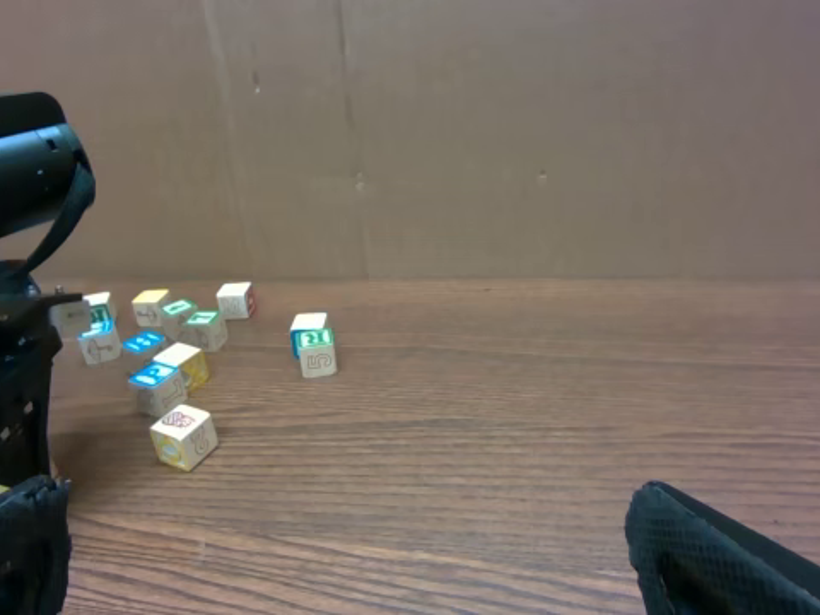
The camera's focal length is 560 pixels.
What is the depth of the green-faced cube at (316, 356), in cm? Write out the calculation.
True size ≈ 4.0 cm
Edge pixels: (314, 331), (319, 376)
Size in the image = √((319 − 314)² + (376 − 331)²) = 45 px
Distance = focal length × true size / size in the image = 560 × 4.0 / 45 = 49.8 cm
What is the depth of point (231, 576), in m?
0.30
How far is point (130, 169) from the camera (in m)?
0.67
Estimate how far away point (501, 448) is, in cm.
37.3
